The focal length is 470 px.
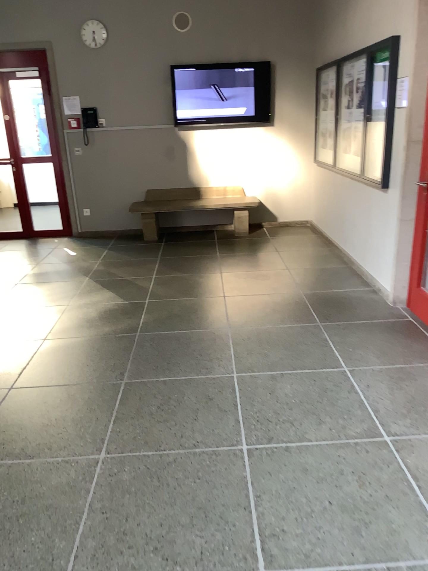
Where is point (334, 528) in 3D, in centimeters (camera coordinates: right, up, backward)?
(46, -93, -181)

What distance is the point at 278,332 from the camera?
11.4 ft

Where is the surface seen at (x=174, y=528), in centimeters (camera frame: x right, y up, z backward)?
(-16, -95, -185)

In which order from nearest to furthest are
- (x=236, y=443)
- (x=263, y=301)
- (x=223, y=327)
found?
(x=236, y=443) → (x=223, y=327) → (x=263, y=301)

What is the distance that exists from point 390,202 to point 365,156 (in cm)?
64

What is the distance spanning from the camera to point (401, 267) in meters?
3.63

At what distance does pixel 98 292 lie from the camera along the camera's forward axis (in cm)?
444

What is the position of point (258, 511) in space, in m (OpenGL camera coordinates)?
(0.18, -0.91, -1.91)

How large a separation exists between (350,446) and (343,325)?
1395 millimetres

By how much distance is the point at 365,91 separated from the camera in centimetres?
410

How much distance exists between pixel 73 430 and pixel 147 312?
62.3 inches

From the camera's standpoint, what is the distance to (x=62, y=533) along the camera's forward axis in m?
1.86

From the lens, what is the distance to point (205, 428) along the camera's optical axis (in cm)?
244

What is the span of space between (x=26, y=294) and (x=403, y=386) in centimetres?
339

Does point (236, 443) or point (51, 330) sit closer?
point (236, 443)

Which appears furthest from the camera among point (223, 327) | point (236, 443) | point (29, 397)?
point (223, 327)

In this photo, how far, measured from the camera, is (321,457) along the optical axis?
7.19 ft

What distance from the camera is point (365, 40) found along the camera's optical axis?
4168mm

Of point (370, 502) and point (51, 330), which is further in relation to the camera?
point (51, 330)

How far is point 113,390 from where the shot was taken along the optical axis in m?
2.82

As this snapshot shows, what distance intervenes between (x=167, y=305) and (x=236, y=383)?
1.40 m

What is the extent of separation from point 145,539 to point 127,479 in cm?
35

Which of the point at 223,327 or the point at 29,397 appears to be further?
the point at 223,327
